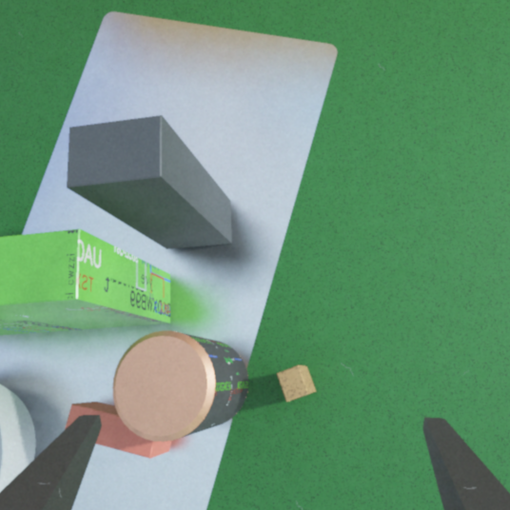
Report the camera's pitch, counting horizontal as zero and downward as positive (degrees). 72°
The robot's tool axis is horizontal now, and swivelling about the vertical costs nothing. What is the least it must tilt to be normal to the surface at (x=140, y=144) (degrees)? 90°
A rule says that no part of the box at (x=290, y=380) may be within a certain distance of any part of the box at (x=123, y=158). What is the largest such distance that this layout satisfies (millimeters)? 128 millimetres
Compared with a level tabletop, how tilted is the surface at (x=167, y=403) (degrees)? 0°
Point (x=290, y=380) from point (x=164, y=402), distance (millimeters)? 96 millimetres
